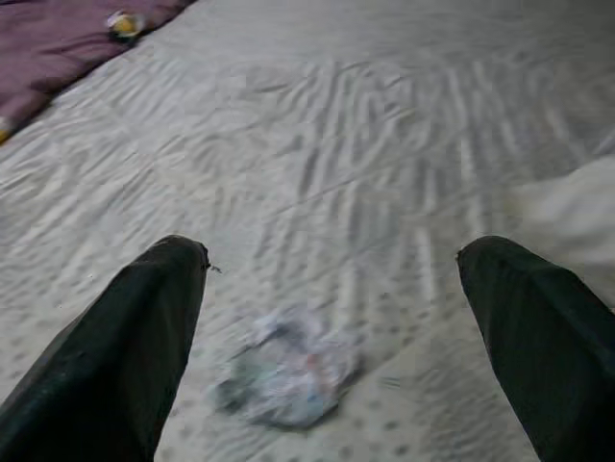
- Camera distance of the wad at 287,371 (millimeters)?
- The distance between the lens and the wad at 287,371 is 273 millimeters.
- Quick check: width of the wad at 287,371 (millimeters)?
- The width of the wad at 287,371 is 76 millimeters.
